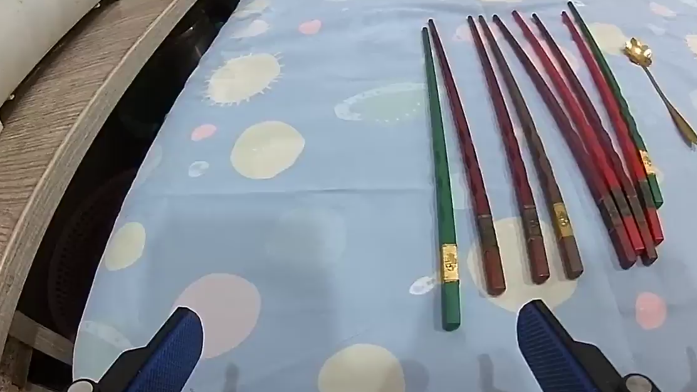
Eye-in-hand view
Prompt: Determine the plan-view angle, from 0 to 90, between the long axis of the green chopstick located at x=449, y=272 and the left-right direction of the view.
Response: 86°

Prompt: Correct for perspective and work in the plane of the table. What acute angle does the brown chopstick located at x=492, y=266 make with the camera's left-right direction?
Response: 86°

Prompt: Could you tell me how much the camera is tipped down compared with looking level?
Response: 52°

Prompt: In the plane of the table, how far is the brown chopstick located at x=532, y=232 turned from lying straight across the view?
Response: 87°

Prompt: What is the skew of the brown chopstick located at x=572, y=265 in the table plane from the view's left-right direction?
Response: 81°

